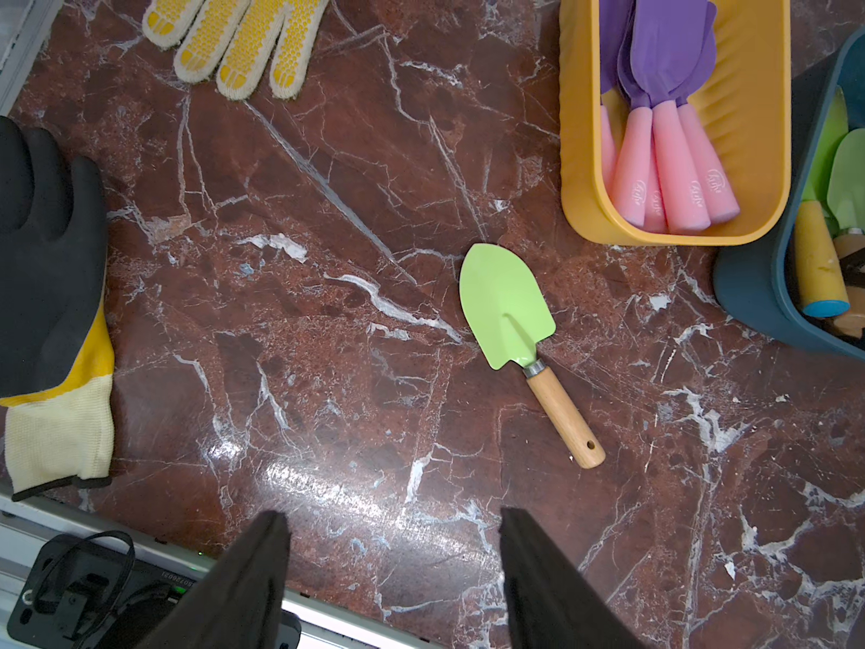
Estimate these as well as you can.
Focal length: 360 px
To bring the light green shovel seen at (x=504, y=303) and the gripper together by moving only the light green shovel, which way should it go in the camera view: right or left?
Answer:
left
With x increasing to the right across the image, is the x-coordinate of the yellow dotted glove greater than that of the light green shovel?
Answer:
no
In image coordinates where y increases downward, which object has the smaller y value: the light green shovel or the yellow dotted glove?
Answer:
the yellow dotted glove
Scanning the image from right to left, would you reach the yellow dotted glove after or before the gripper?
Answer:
after
